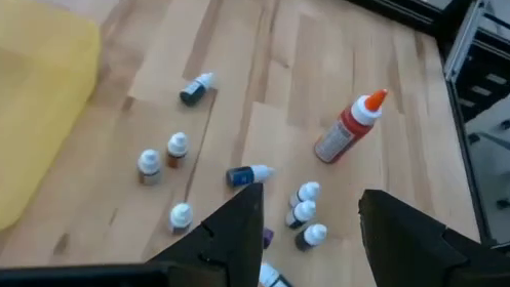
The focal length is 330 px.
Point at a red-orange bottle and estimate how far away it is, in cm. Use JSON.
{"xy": [352, 126], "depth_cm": 33.4}
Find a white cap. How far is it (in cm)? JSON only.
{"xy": [177, 145], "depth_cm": 29.6}
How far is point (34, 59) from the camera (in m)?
0.326
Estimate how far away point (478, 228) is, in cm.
42.8
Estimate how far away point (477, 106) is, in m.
0.749
